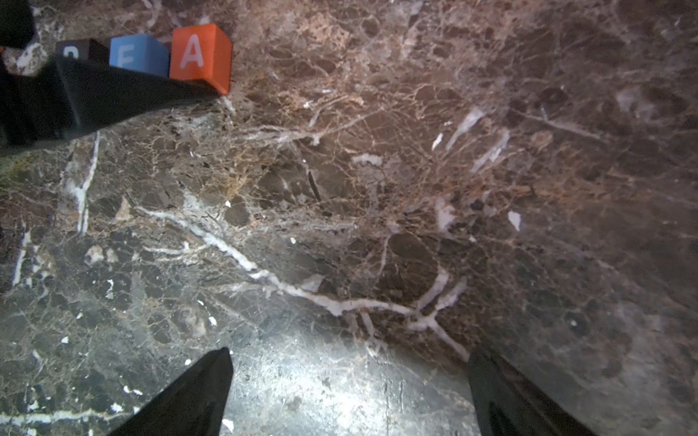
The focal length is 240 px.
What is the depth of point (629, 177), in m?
0.106
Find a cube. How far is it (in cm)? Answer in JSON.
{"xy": [81, 49], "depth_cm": 15.7}
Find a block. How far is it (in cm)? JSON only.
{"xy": [202, 47], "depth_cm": 13.7}
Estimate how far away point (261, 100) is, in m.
0.145
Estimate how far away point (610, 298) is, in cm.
10.5
